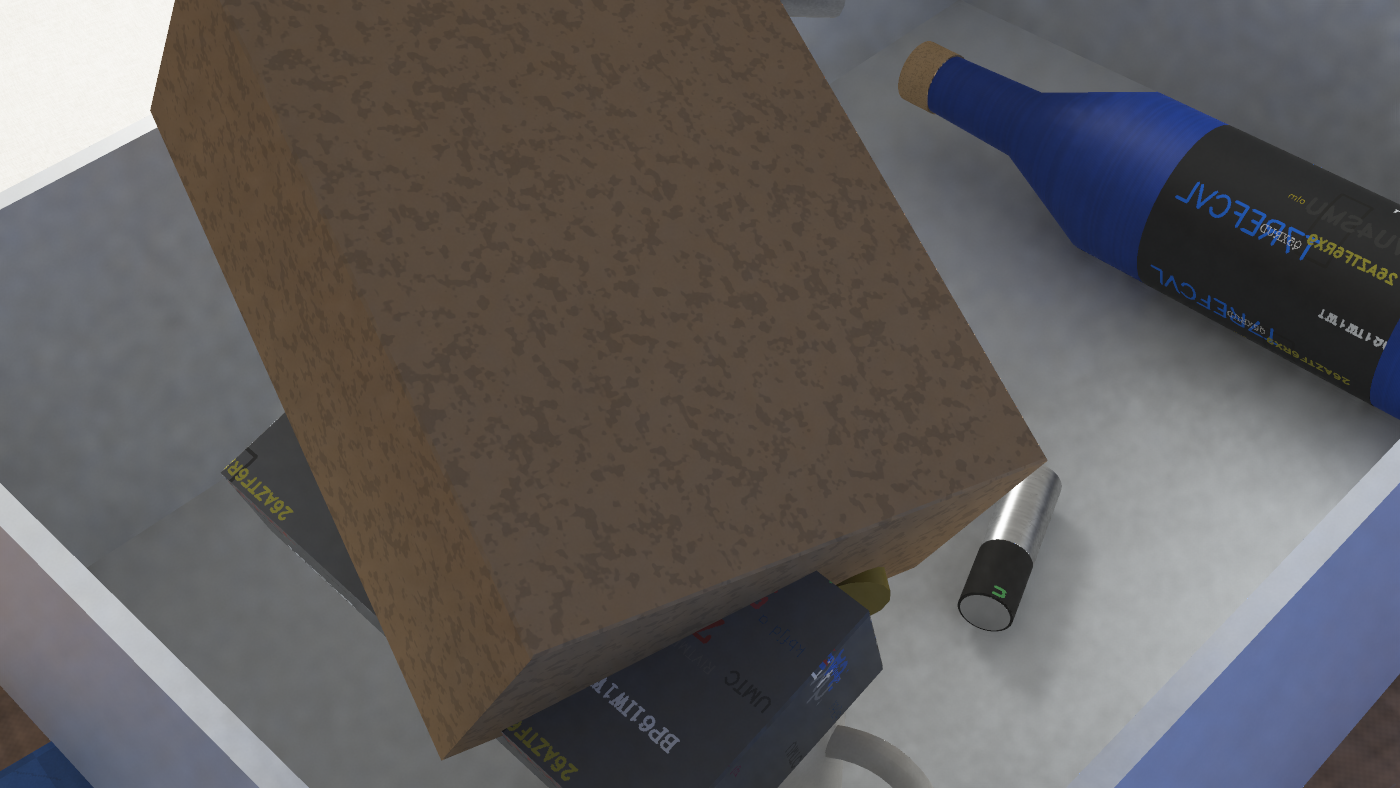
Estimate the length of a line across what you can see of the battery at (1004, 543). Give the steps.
Actual size ≈ 2.0 cm
Endpoints: (984, 536), (1036, 556)
Size in pixels = √((1036 − 984)² + (556 − 536)²) = 56 px
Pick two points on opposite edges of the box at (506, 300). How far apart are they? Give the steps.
Actual size ≈ 17.9 cm
Endpoints: (281, 401), (861, 142)
Size in pixels = √((861 − 281)² + (401 − 142)²) = 635 px
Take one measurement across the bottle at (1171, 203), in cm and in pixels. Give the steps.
Actual size ≈ 7.3 cm
Endpoints: (1133, 276), (1216, 120)
Size in pixels = √((1216 − 1133)² + (276 − 120)²) = 177 px
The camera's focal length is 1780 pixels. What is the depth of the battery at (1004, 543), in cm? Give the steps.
Depth = focal length × actual size / size in pixels = 1780 × 2.0 / 56 = 63.6 cm
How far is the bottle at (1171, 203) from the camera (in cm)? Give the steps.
Depth = focal length × actual size / size in pixels = 1780 × 7.3 / 177 = 73.4 cm
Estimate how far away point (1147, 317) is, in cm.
77.8
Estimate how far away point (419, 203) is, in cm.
44.7
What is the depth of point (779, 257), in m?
0.485
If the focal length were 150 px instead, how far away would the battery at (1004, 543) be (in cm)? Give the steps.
Depth = focal length × actual size / size in pixels = 150 × 2.0 / 56 = 5.4 cm
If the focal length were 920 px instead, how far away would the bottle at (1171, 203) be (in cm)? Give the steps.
Depth = focal length × actual size / size in pixels = 920 × 7.3 / 177 = 37.9 cm
